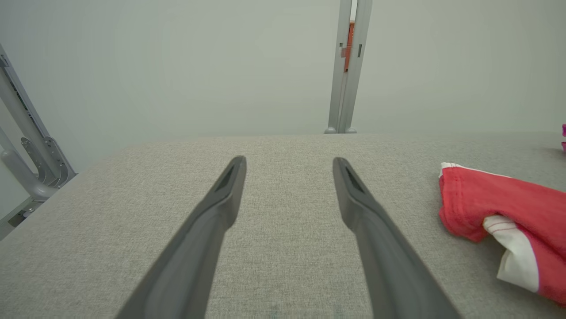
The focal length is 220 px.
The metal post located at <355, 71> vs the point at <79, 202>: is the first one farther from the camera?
yes

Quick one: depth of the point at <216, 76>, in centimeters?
Roughly 64.3 centimeters from the viewpoint.

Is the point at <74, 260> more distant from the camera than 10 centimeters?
yes

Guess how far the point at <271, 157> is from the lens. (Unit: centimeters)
Depth: 34.2 centimeters.

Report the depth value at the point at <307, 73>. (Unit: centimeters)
Roughly 64.2 centimeters.

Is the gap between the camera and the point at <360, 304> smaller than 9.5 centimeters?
no

